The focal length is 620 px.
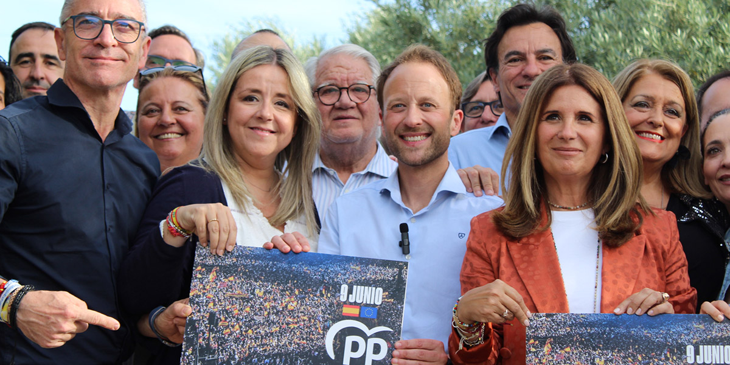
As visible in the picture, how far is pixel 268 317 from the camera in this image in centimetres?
296

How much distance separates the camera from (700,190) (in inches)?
146

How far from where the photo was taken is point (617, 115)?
3.21 metres

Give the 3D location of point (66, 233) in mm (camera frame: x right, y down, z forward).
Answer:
(-1463, 252, 3029)

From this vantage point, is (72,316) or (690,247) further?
(690,247)

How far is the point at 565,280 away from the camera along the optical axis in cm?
302

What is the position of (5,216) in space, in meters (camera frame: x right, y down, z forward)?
(-1.73, 0.16, 2.97)

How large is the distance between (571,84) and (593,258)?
0.92m

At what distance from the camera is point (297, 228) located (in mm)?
3754

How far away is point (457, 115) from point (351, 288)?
1518 mm

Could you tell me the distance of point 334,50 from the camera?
5051 mm

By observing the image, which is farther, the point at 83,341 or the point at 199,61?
the point at 199,61

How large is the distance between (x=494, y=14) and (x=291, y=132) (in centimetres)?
1210

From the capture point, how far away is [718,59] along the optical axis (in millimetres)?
10625

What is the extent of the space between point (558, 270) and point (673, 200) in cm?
118

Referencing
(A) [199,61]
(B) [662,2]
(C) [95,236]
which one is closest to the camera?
(C) [95,236]

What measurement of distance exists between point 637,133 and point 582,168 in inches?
29.1

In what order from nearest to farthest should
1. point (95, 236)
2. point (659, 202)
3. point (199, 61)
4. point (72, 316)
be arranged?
1. point (72, 316)
2. point (95, 236)
3. point (659, 202)
4. point (199, 61)

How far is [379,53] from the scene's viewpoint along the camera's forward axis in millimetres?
15664

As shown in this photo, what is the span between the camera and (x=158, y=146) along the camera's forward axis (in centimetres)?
510

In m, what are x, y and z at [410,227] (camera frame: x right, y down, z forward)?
(0.26, 0.26, 3.54)

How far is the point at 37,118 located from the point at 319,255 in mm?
1561

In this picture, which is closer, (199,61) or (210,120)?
(210,120)
